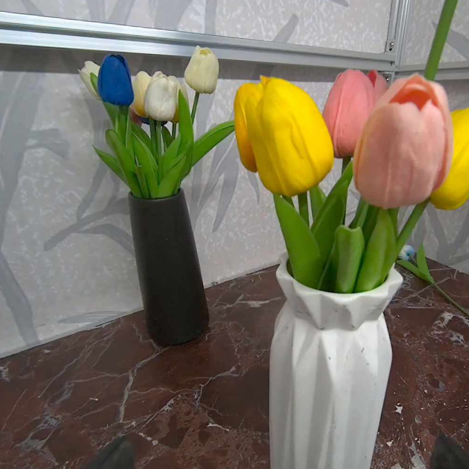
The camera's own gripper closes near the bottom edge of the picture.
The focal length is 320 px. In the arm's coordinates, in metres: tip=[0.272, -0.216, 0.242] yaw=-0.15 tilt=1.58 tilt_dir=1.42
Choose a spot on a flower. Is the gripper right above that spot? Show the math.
Flower: pixel (403, 149)
Where the gripper would land: below the picture
Gap right in the picture ≈ 0.042 m
Gap up in the picture ≈ 0.050 m
Picture right, in the arm's axes = (cos(yaw), sin(yaw)) = (cos(-0.15), sin(-0.15)) = (0.989, -0.149)
Picture up, in the arm's axes = (-sin(yaw), cos(yaw)) = (0.149, 0.989)
Move = gap right × picture right + gap up × picture up = 0.042 × (0.989, -0.149) + 0.050 × (0.149, 0.989) = (0.049, 0.043) m
Target = tip + move = (0.272, -0.216) + (0.049, 0.043) = (0.321, -0.173) m
Distance to move = √(0.049² + 0.043²) = 0.065 m
Lined up (within 0.02 m)? 0.065 ≥ 0.02, so no
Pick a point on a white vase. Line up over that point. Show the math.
White vase: pixel (331, 351)
Where the gripper would land: below the picture
Gap right in the picture ≈ 0.030 m
Gap up in the picture ≈ 0.077 m
Picture right, in the arm's axes = (cos(yaw), sin(yaw)) = (cos(-0.15), sin(-0.15)) = (0.989, -0.149)
Picture up, in the arm's axes = (-sin(yaw), cos(yaw)) = (0.149, 0.989)
Move = gap right × picture right + gap up × picture up = 0.030 × (0.989, -0.149) + 0.077 × (0.149, 0.989) = (0.041, 0.072) m
Target = tip + move = (0.272, -0.216) + (0.041, 0.072) = (0.313, -0.144) m
Distance to move = √(0.041² + 0.072²) = 0.083 m
Lined up to begin with (within 0.02 m)? 0.083 ≥ 0.02, so no
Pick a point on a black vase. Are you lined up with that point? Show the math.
Black vase: pixel (175, 304)
Where the gripper would land: below the picture
Gap right in the picture ≈ -0.148 m
Gap up in the picture ≈ 0.335 m
Picture right, in the arm's axes = (cos(yaw), sin(yaw)) = (cos(-0.15), sin(-0.15)) = (0.989, -0.149)
Picture up, in the arm's axes = (-sin(yaw), cos(yaw)) = (0.149, 0.989)
Move = gap right × picture right + gap up × picture up = -0.148 × (0.989, -0.149) + 0.335 × (0.149, 0.989) = (-0.096, 0.353) m
Target = tip + move = (0.272, -0.216) + (-0.096, 0.353) = (0.176, 0.137) m
Distance to move = √((-0.096)² + 0.353²) = 0.366 m
Lined up (within 0.02 m)? 0.366 ≥ 0.02, so no
